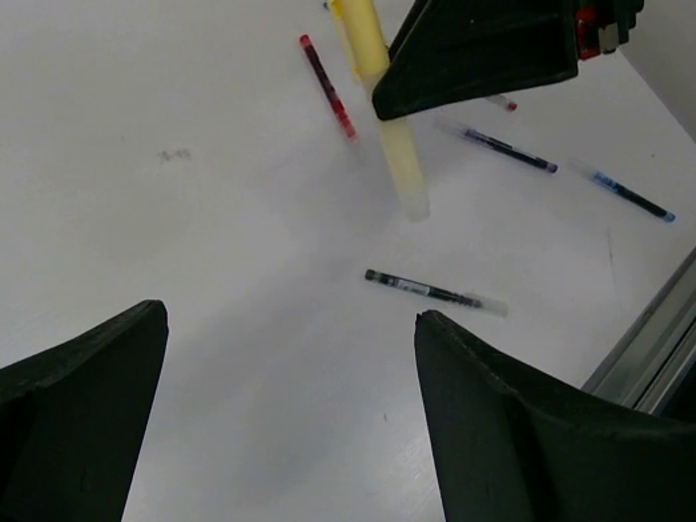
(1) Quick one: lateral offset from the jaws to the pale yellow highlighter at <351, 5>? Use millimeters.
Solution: right: 23 millimeters
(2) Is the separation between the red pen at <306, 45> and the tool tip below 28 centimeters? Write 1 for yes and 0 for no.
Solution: 0
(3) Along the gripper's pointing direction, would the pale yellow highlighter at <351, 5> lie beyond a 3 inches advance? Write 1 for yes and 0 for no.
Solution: 1
